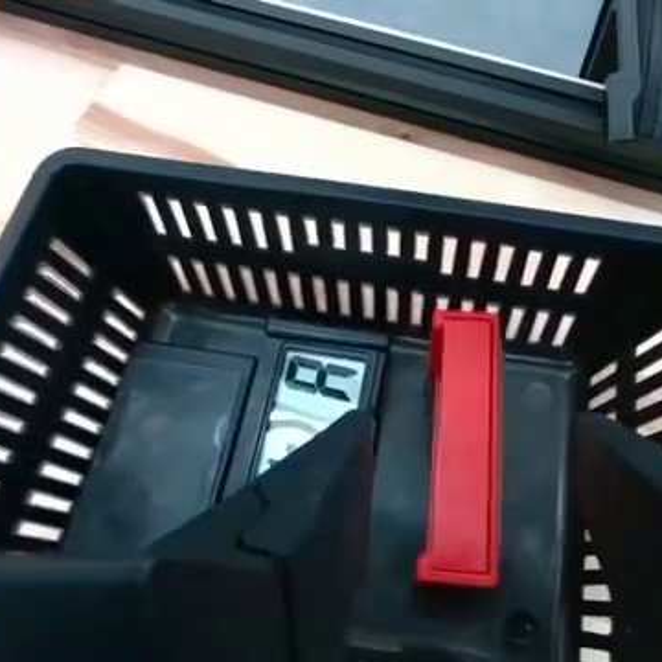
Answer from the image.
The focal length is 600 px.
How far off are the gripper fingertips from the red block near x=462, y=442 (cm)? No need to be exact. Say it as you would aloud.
Three centimetres

